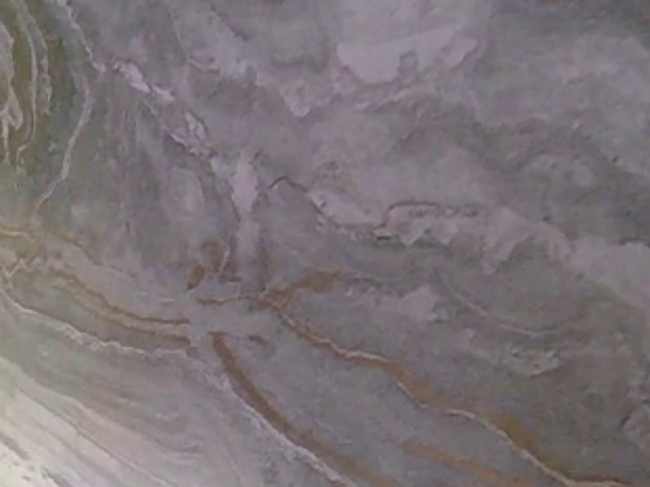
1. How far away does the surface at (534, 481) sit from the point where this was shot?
approx. 4.1 inches
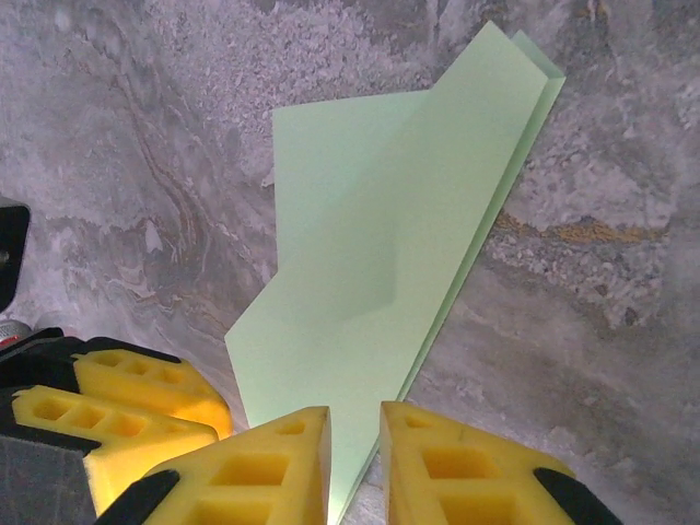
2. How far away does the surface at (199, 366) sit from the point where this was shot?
approx. 8.5 inches
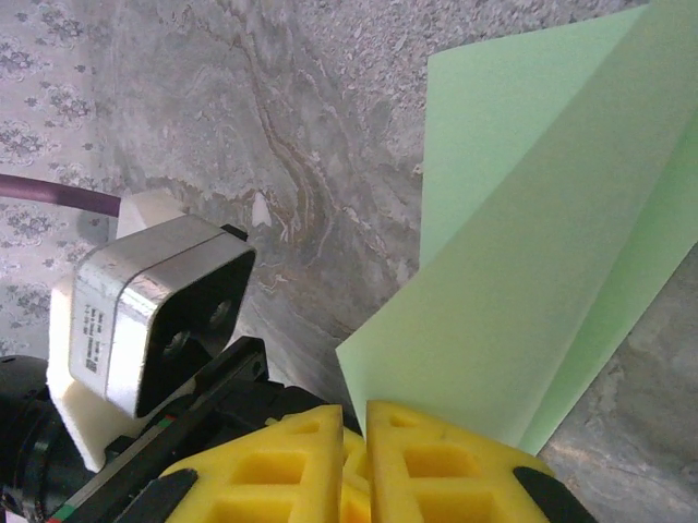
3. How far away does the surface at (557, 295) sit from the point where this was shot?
approx. 3.7 inches
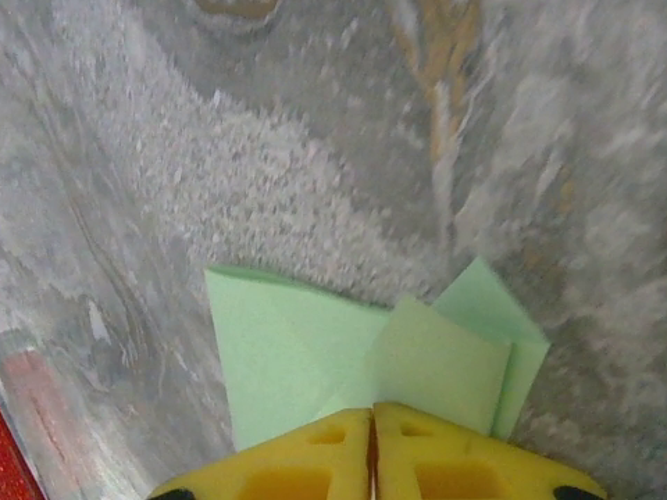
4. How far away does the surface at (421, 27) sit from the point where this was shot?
approx. 2.8 inches
